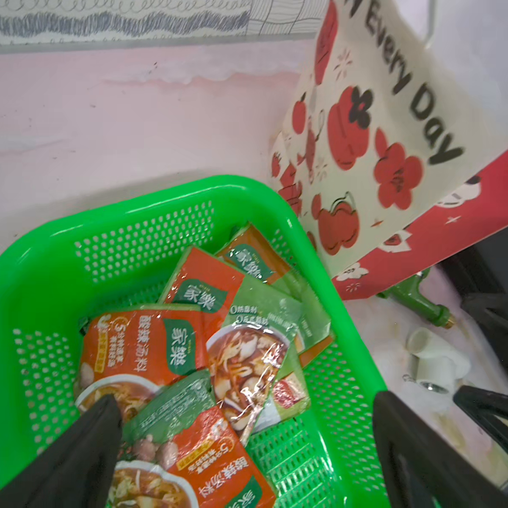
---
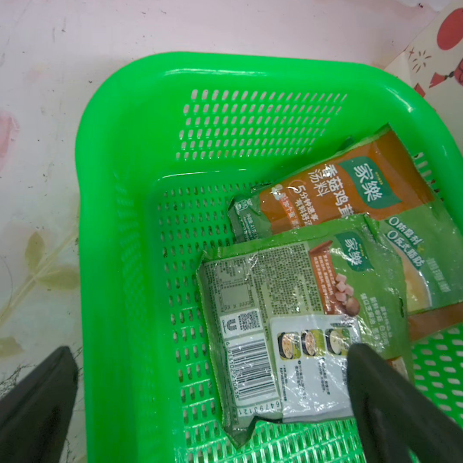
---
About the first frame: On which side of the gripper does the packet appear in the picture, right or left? Left
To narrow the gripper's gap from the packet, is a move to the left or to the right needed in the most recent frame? Right
